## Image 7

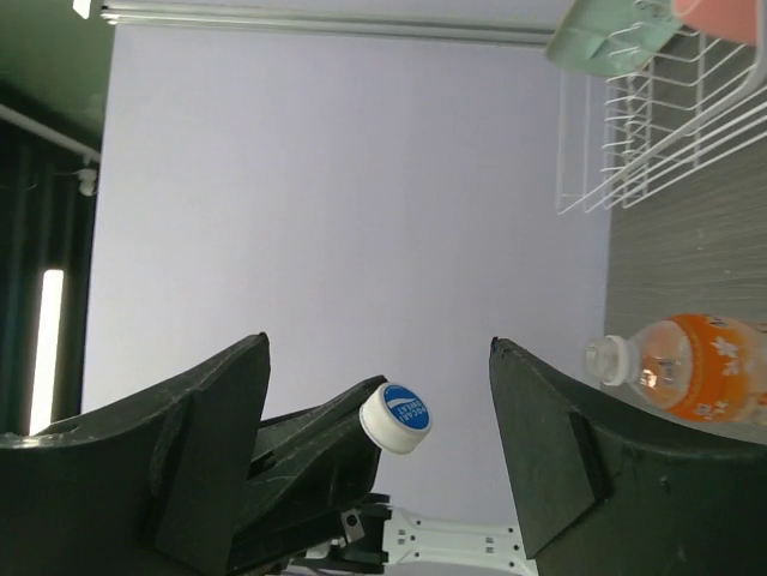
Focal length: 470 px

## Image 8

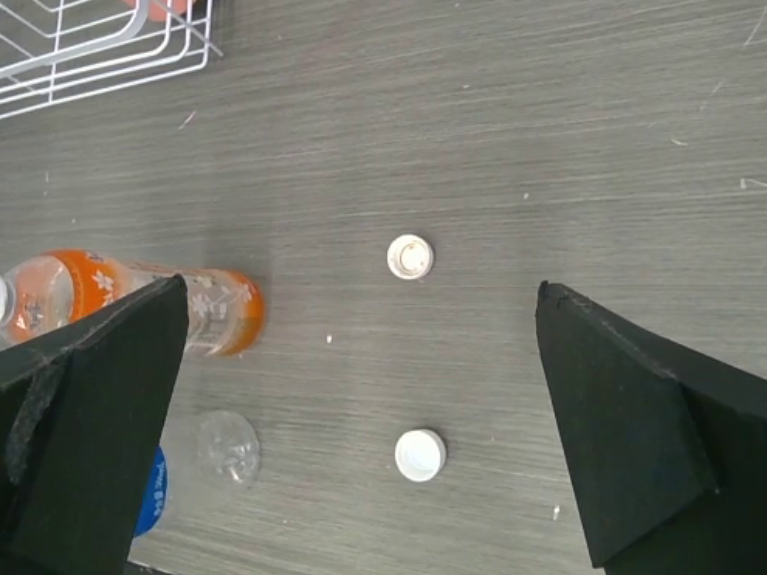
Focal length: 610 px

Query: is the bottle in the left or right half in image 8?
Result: left
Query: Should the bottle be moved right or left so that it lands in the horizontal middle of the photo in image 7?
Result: left
